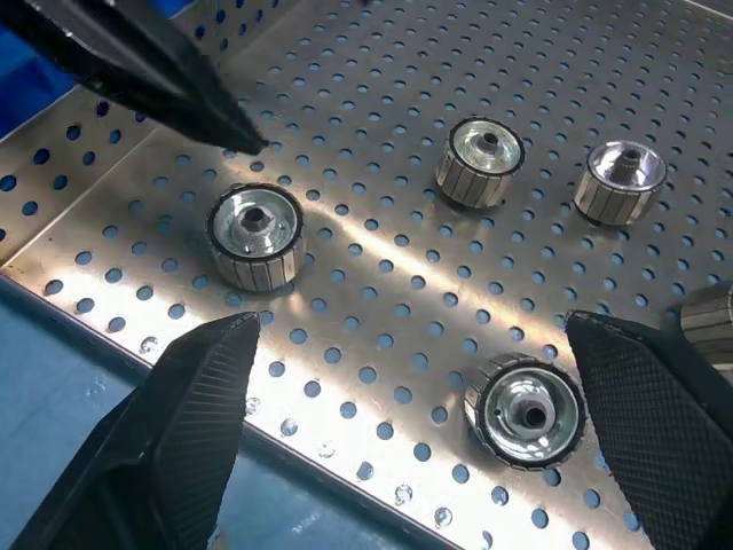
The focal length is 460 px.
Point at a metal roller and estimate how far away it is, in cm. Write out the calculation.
Pixel: (255, 220)
Edges: (252, 185), (258, 291)
Size in the image = √((258 - 252)² + (291 - 185)²) = 106 px
Real size ≈ 4.3 cm
Distance from the camera = focal length × real size / size in the image = 460 × 4.3 / 106 = 18.7 cm
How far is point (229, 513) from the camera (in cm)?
15.0
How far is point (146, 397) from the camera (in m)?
0.068
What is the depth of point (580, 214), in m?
0.233
